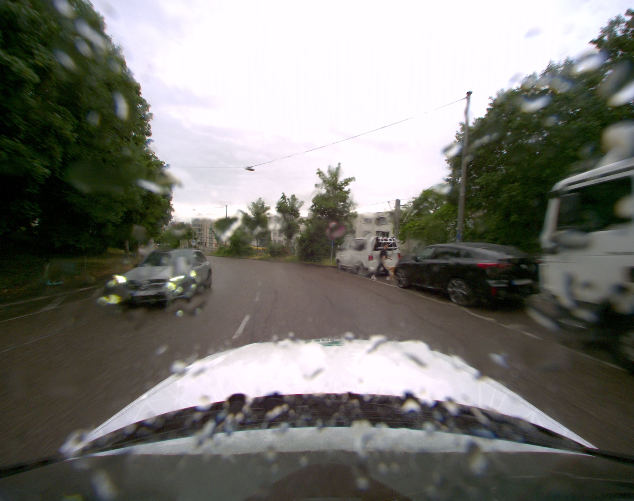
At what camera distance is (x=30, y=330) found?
4.87 meters

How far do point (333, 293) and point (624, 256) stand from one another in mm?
6308

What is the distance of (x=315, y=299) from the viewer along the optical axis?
286 inches

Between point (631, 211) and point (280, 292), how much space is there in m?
7.97

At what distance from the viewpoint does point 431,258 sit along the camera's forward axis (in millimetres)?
6976

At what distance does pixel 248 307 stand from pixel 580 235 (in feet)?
21.4

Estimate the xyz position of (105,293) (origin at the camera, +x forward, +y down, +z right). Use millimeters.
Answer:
(9472, 1747, -8626)

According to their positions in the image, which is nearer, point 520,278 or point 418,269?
point 520,278

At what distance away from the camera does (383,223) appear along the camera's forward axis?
4986 centimetres

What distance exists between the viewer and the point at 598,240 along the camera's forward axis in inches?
116

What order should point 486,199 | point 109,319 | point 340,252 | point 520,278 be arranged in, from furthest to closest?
1. point 486,199
2. point 340,252
3. point 109,319
4. point 520,278

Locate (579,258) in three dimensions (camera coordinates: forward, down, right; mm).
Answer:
(3166, 125, 3446)

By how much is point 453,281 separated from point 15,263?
70.9ft

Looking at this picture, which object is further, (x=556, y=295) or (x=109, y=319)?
(x=109, y=319)

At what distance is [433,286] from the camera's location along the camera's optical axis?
6929mm

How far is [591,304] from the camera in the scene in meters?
3.02

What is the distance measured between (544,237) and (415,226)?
31.0 m

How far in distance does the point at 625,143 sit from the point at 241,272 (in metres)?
16.4

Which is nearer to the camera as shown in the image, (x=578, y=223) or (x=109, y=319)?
(x=578, y=223)

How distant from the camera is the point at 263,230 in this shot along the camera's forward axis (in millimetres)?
34094

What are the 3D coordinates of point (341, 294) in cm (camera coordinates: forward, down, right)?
(773, 147, 67)

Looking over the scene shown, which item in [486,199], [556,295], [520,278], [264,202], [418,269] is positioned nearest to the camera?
[556,295]

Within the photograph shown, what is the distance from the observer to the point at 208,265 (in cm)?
1007
